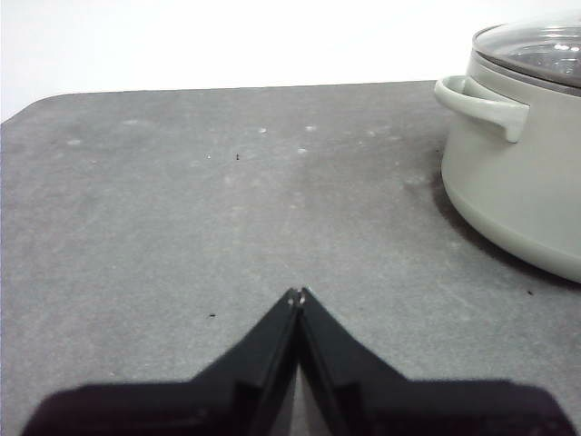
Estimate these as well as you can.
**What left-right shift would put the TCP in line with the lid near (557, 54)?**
Something like 23.2 cm to the right.

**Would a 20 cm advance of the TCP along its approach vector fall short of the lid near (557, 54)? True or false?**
True.

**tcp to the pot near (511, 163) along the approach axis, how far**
Still 15.3 cm.

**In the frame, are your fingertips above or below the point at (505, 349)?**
In the frame, the fingertips are above the point at (505, 349).

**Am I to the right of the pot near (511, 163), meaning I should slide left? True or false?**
False.

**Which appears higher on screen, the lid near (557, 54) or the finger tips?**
In the 2D image, the lid near (557, 54) appears higher than the finger tips.

